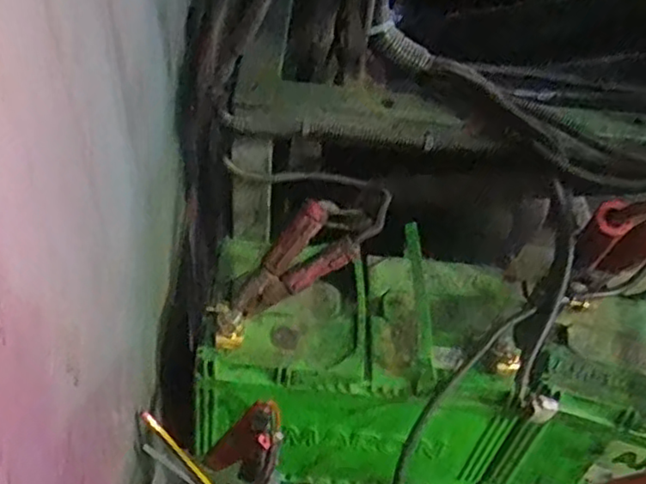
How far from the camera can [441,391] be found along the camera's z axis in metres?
0.609

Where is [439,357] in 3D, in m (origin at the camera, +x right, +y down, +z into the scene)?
(0.107, 0.107, 0.620)

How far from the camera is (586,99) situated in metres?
0.625

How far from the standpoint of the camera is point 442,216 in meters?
0.775

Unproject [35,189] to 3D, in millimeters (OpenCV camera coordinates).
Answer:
(-131, -24, 301)

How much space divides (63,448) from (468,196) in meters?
0.505

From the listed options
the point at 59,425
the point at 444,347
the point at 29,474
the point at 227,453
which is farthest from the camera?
the point at 444,347

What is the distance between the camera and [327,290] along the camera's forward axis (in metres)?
0.663

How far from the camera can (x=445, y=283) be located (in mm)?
685

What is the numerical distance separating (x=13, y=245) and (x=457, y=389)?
0.433 meters

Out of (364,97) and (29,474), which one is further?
(364,97)

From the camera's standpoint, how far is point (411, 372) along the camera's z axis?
591 mm

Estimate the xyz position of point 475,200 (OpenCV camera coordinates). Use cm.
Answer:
(16.4, -4.4, 74.1)

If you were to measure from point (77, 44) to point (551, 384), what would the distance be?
48.7 cm

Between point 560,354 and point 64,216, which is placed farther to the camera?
point 560,354

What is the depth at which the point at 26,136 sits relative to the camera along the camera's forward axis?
28.5cm

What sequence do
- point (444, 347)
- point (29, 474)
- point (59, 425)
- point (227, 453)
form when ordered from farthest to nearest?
1. point (444, 347)
2. point (227, 453)
3. point (59, 425)
4. point (29, 474)

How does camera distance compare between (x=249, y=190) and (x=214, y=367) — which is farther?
(x=249, y=190)

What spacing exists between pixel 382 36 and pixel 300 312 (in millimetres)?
259

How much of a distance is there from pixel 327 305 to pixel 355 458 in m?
0.172

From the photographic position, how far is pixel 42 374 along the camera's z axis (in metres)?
0.324

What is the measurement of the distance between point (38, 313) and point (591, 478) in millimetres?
571

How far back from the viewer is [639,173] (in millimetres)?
576
